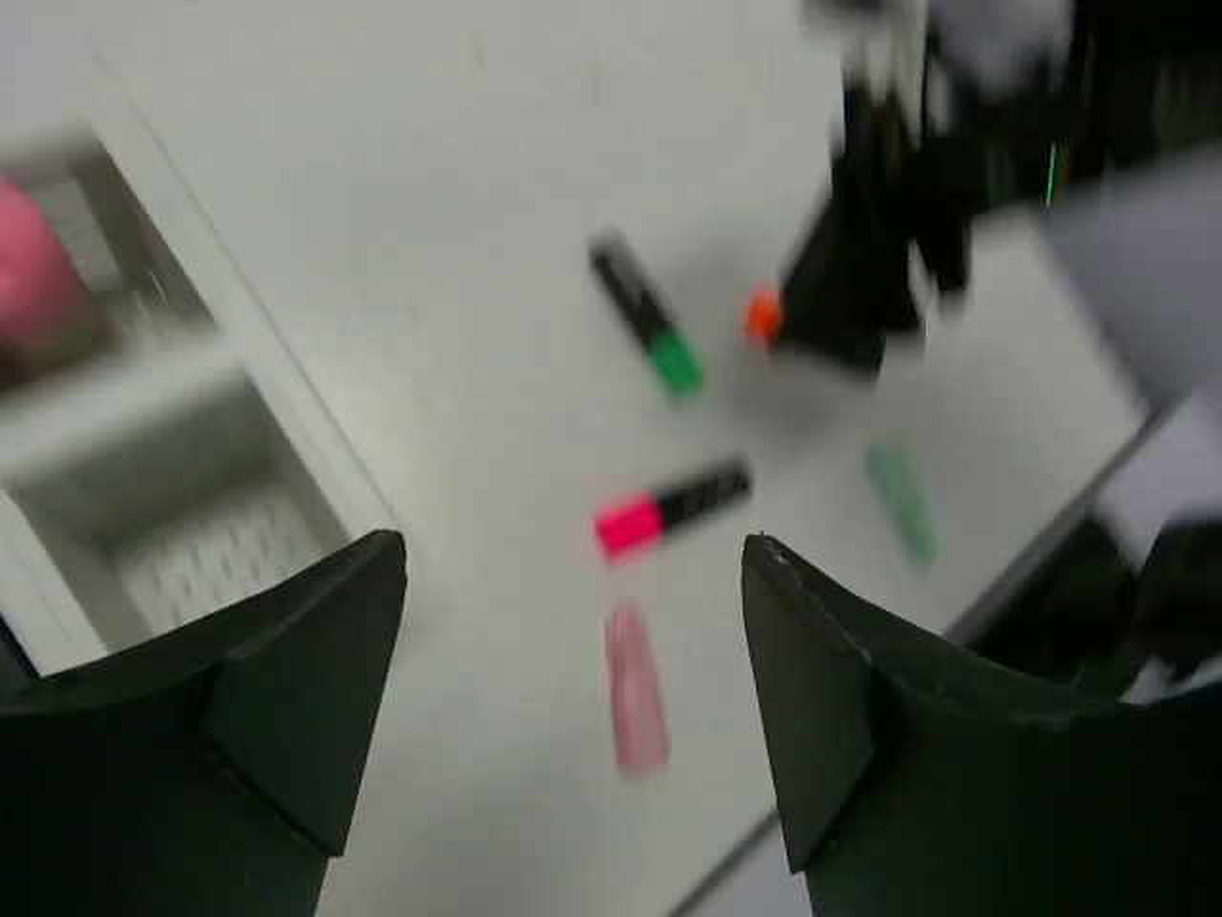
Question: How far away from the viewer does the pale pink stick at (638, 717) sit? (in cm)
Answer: approx. 39.4 cm

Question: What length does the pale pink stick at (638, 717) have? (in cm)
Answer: approx. 9.1 cm

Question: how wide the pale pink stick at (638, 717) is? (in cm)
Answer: approx. 2.6 cm

